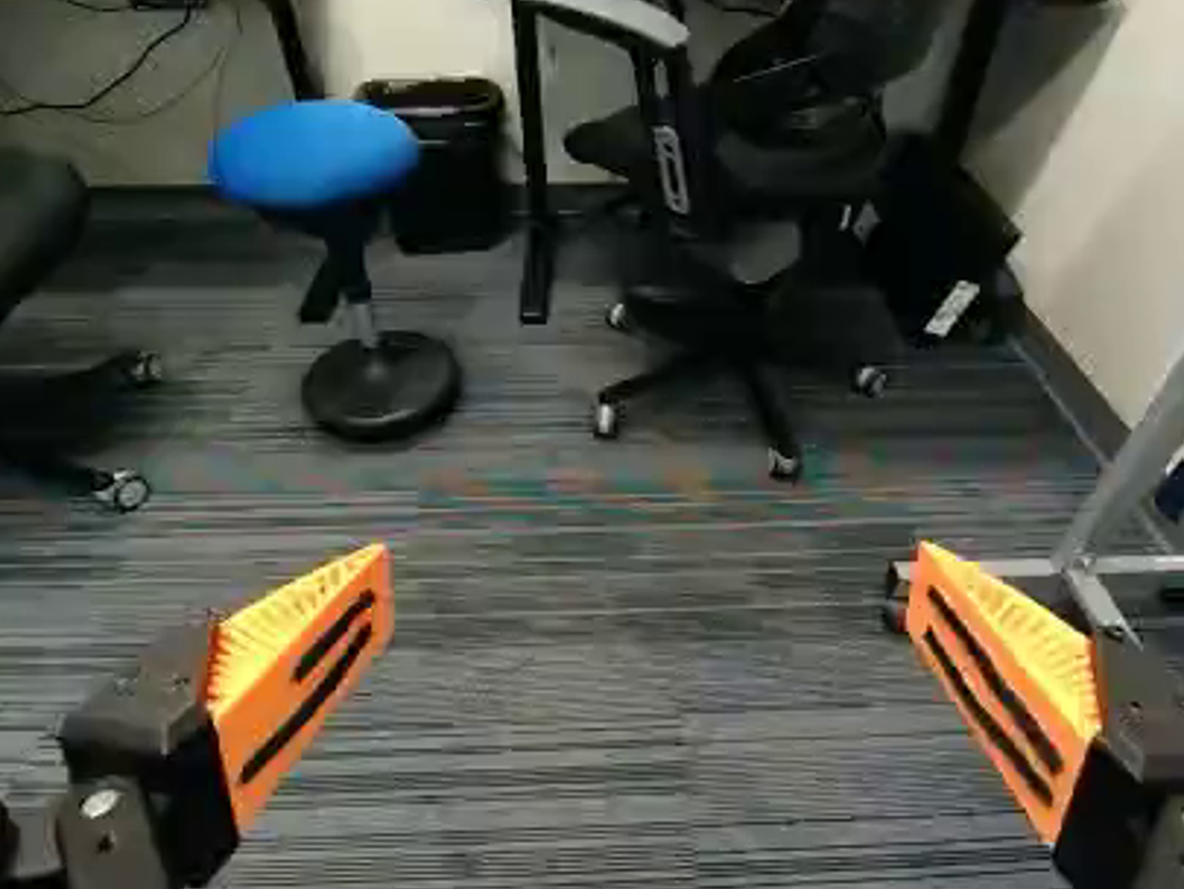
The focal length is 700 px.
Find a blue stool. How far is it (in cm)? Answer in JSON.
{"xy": [317, 168], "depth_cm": 104.5}
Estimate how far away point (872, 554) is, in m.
1.23
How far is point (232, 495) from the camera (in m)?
1.31
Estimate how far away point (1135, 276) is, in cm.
132.7
